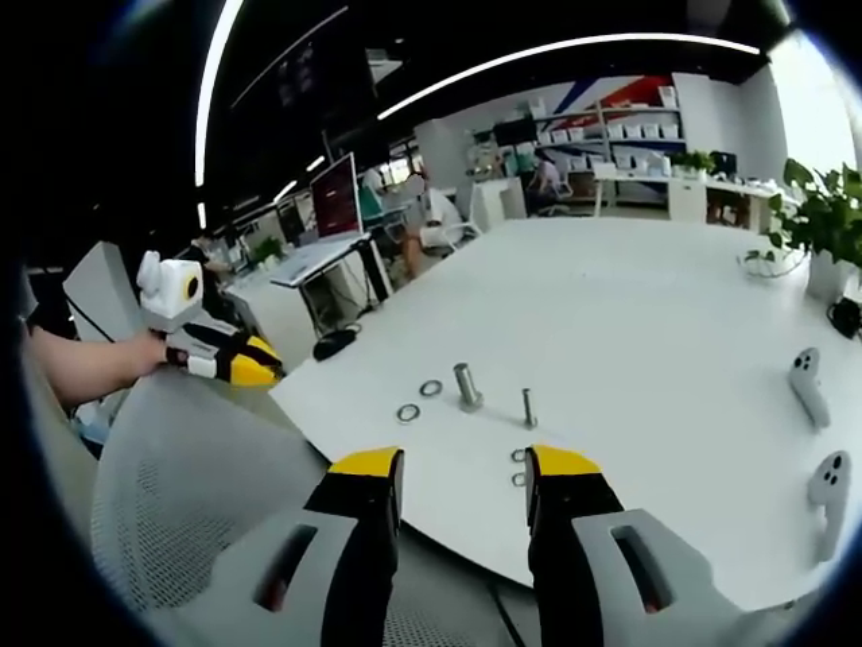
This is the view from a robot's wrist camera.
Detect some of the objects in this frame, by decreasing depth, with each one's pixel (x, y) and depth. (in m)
1. computer monitor: [524, 130], 3.369 m
2. green potted plant: [270, 247], 2.744 m
3. computer monitor: [334, 192], 0.764 m
4. black computer mouse: [333, 343], 0.608 m
5. small metal nut: [433, 387], 0.423 m
6. small metal nut: [408, 413], 0.389 m
7. large metal bolt: [470, 401], 0.357 m

